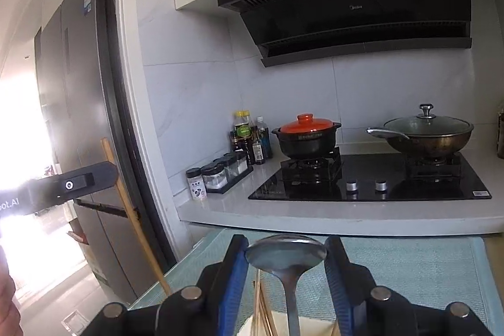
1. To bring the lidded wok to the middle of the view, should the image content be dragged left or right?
left
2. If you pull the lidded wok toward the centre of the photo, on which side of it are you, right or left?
left
